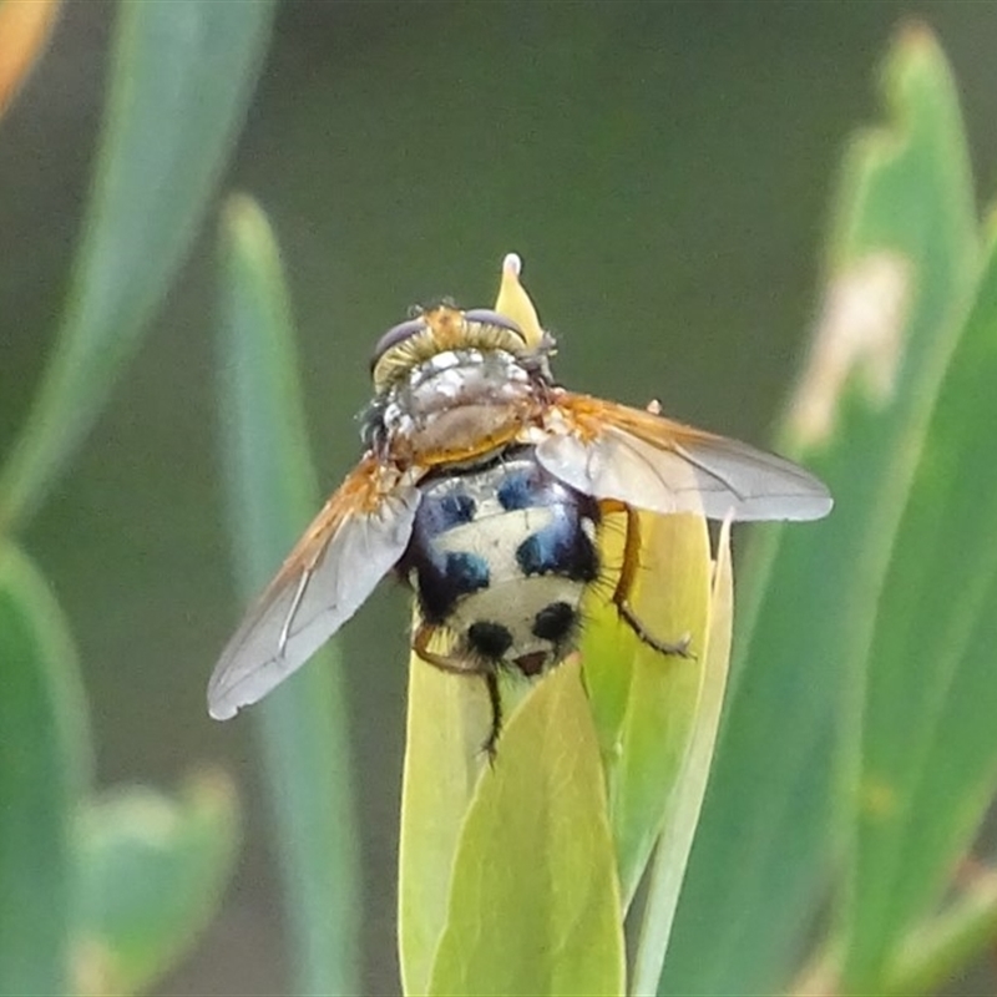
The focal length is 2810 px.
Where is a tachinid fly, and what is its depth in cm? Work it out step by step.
Position in the image: (492, 505)
Edge pixels: (213, 674), (772, 455)
Size in the image = sqrt((772 - 213)^2 + (674 - 455)^2) = 600 px
Real size ≈ 1.6 cm
Distance from the camera = focal length * real size / size in the image = 2810 * 1.6 / 600 = 7.5 cm
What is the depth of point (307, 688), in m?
0.085
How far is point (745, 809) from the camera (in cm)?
7.9
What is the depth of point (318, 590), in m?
0.075
